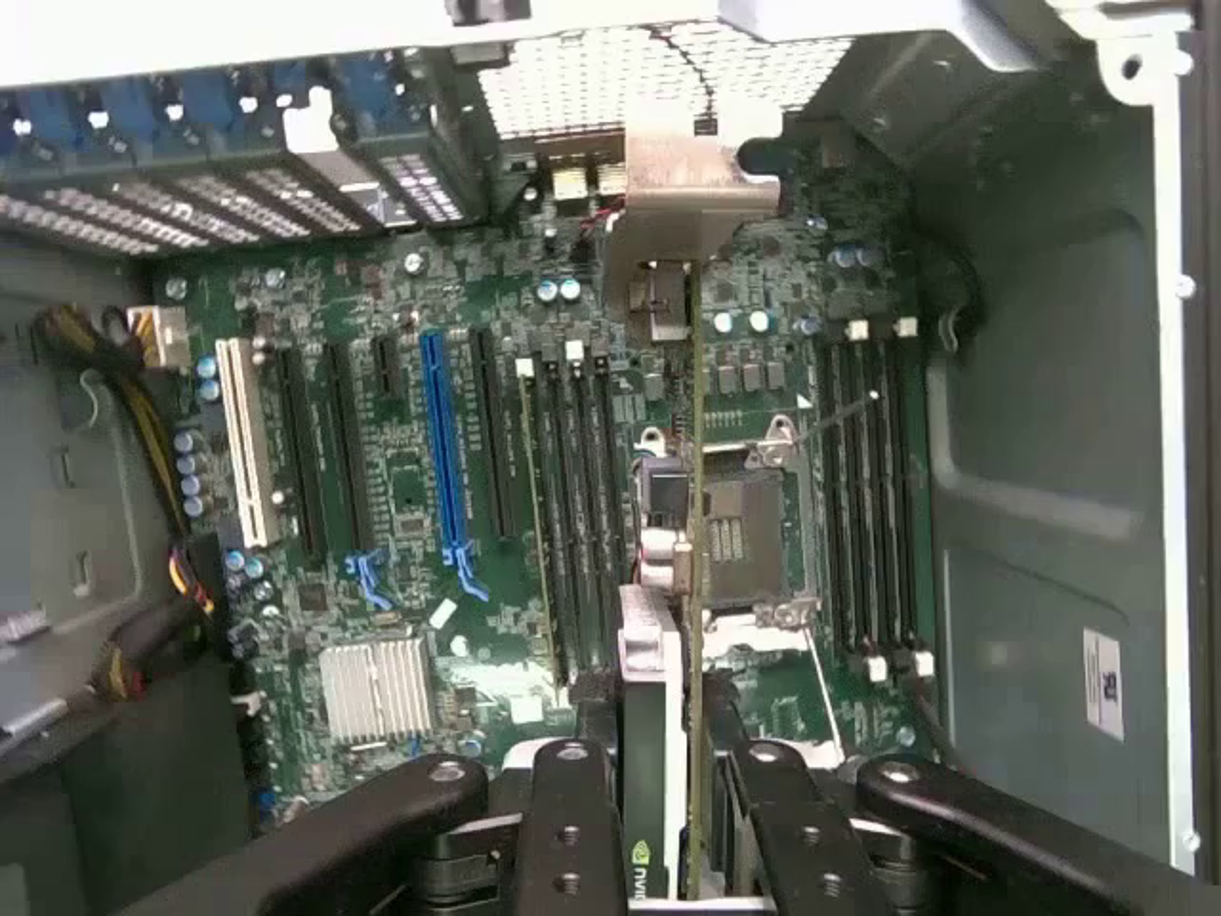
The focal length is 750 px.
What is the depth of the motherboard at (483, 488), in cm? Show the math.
True size: about 31.9 cm
Edges: (194, 523), (923, 437)
Size in pixels = sqrt((923 - 194)^2 + (523 - 437)^2) = 734 px
Depth = focal length * true size / size in pixels = 750 * 31.9 / 734 = 32.6 cm
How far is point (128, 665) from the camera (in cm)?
26.0
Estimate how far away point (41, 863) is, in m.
0.21
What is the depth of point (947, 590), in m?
0.33
